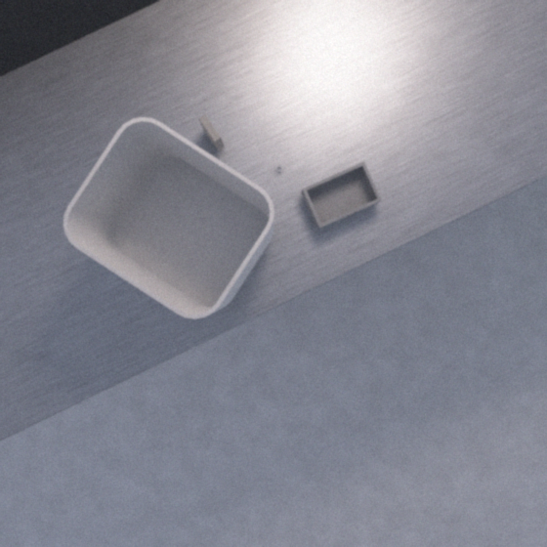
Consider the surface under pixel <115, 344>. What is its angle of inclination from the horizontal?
approx. 0°
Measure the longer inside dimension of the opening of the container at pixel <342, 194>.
approx. 92 mm
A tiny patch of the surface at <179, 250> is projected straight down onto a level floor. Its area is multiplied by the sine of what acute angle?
approx. 90°
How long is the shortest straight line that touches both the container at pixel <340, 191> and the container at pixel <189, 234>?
approx. 58 mm
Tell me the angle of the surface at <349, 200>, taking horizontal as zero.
approx. 0°
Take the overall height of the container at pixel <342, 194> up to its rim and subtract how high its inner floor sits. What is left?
approx. 28 mm
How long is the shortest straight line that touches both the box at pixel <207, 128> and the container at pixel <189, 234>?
approx. 37 mm
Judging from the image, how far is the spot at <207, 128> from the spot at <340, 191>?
approx. 223 mm
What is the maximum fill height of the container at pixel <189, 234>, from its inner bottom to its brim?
approx. 174 mm
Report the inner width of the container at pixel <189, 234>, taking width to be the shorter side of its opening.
approx. 174 mm
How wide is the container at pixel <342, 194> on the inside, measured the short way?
approx. 55 mm
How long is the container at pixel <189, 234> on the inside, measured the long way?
approx. 210 mm
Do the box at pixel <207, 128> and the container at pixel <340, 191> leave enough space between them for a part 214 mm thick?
nope
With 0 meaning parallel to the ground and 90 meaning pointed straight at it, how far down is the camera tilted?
approx. 89°
